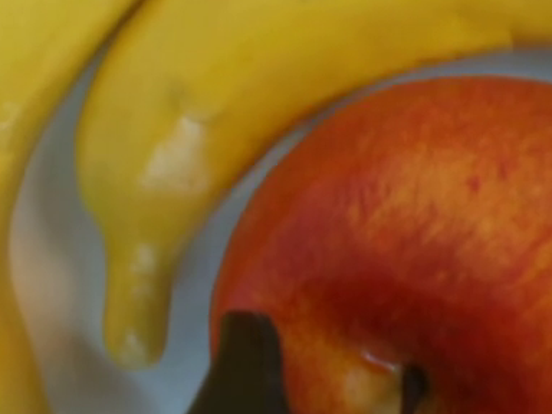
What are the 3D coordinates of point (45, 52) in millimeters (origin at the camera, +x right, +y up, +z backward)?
(-38, 26, -141)

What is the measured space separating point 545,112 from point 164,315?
0.081m

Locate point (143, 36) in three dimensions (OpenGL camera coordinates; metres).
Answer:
(-0.022, 0.028, -0.143)

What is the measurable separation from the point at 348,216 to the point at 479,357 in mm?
24

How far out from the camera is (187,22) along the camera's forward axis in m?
0.140

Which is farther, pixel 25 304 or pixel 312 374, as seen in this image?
pixel 25 304

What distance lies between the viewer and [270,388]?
0.295 ft

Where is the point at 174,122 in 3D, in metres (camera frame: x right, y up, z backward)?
(-0.017, 0.014, -0.144)

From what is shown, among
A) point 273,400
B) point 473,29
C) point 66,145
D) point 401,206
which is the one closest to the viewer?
point 273,400

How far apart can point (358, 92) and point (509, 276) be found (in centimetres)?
4.9

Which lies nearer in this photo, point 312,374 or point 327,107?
point 312,374

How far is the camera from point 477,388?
0.113 metres

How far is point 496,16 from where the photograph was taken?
135mm

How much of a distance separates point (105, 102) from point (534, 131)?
0.226 ft

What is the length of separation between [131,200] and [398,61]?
0.166ft

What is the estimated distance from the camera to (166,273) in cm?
16.0

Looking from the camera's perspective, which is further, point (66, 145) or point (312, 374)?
point (66, 145)

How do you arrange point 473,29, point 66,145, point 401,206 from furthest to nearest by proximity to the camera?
point 66,145, point 473,29, point 401,206

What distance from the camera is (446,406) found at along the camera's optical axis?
118mm

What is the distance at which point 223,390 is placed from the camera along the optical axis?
0.294 feet

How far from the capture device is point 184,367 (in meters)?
0.188

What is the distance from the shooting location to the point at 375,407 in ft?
0.404

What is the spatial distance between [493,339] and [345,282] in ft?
0.066
